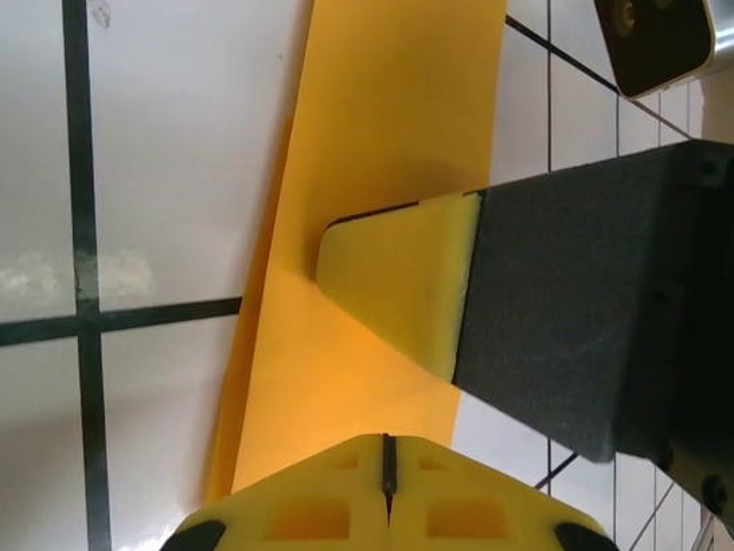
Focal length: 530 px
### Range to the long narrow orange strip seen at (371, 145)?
about 149 millimetres

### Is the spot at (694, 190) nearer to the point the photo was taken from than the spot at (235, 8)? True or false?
true

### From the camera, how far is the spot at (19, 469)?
about 89 millimetres

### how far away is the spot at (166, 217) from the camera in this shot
about 106 millimetres

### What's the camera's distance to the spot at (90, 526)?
about 97 millimetres

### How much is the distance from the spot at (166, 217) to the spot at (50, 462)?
about 48 millimetres

